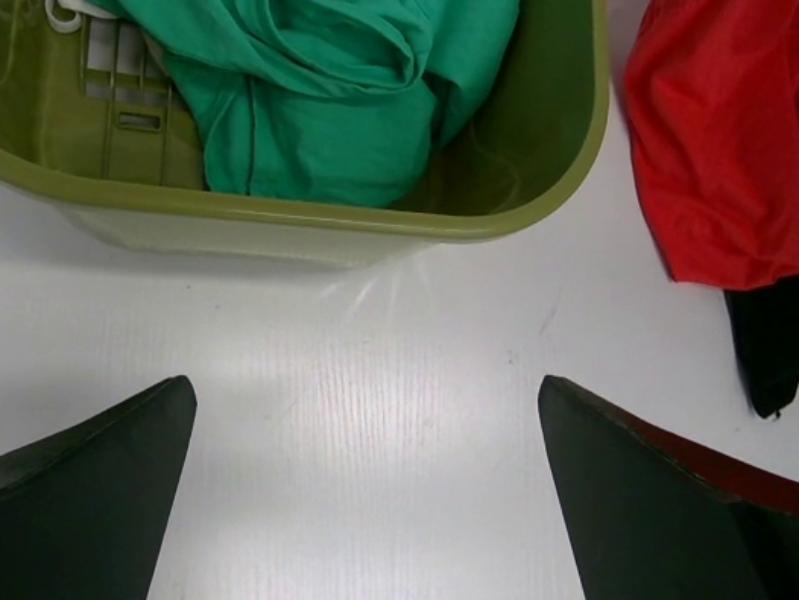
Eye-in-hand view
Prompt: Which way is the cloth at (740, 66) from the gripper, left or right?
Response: Right.

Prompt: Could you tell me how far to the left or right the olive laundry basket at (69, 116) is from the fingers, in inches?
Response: Left 6.7 in.

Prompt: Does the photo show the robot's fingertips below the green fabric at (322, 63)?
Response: Yes.

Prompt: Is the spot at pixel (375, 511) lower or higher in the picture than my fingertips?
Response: Lower.

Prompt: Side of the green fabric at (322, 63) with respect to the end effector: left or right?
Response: Left.

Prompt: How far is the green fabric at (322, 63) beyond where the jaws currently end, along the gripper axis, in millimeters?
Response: 218 mm.

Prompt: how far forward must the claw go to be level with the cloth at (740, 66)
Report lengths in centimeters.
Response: 32.4 cm.

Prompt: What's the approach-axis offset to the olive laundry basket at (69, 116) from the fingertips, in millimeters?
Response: 218 mm.

